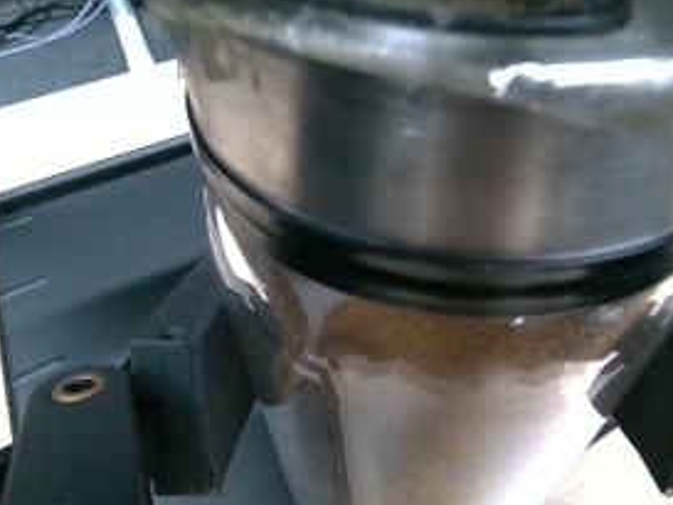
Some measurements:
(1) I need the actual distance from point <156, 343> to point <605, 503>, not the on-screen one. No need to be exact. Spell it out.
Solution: Fourteen centimetres
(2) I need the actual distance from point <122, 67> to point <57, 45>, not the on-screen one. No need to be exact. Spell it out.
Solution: Thirty-two centimetres
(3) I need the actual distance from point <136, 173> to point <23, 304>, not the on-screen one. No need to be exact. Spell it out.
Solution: Seven centimetres
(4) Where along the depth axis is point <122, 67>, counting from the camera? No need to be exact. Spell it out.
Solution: One hundred eighty-five centimetres
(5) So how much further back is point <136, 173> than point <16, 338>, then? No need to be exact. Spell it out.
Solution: Six centimetres
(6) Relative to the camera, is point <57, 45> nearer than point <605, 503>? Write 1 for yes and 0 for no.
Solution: 0
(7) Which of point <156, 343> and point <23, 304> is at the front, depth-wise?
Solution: Point <156, 343>
